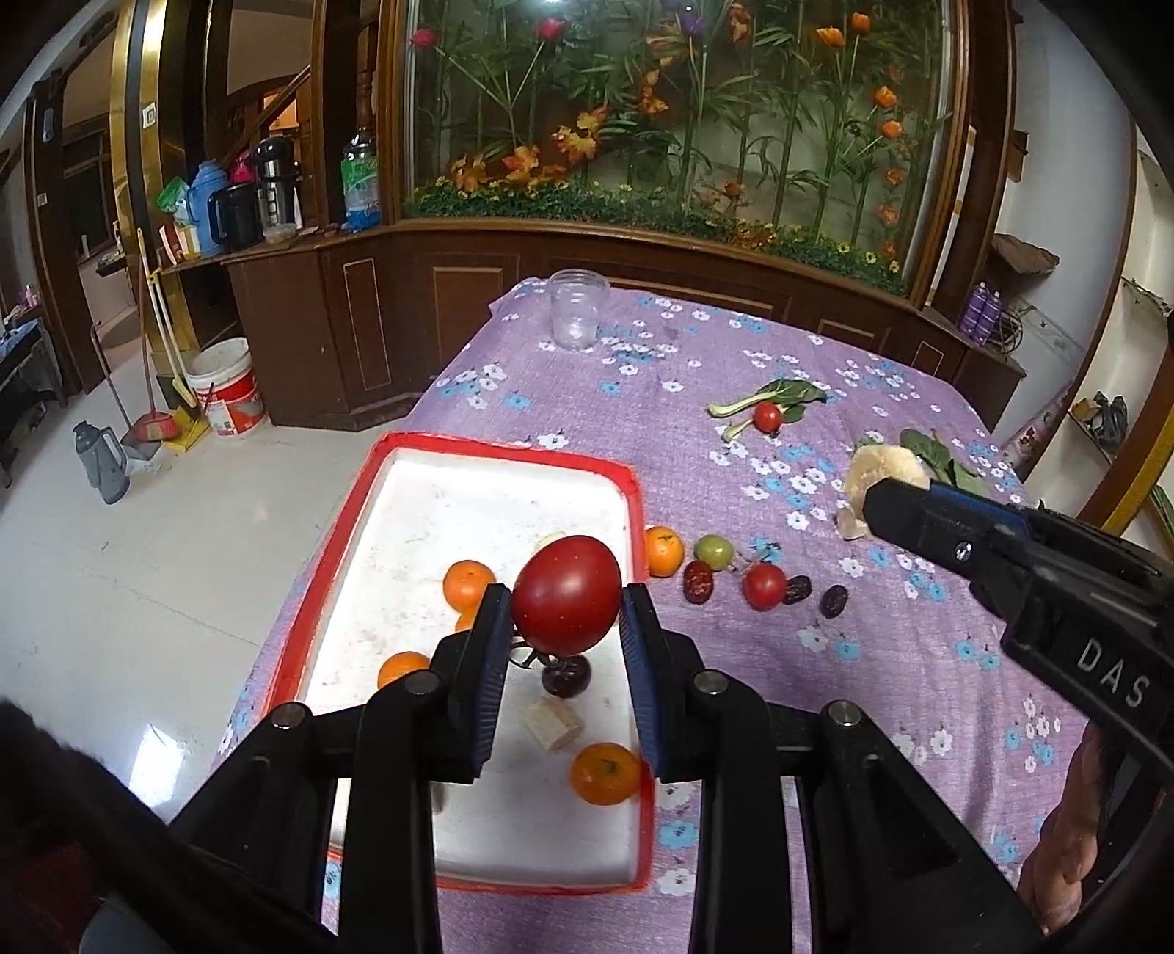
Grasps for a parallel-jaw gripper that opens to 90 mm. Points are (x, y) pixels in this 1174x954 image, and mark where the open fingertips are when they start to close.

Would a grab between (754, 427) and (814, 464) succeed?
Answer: No

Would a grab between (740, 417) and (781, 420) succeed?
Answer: Yes

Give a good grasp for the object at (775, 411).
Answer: [[735, 409], [794, 443]]

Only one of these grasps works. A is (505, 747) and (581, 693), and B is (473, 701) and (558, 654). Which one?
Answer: A

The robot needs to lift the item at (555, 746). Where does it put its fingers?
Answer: [[517, 749], [583, 705]]

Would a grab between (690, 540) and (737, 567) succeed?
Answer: Yes

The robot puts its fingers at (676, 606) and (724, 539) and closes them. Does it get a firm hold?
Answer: Yes

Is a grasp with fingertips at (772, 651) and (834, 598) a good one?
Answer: No

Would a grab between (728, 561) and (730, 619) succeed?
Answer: No

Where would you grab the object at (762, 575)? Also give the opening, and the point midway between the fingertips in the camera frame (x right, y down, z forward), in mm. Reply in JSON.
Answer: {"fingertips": [[737, 613], [799, 564]], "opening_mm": 79, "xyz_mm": [154, 78, 305]}

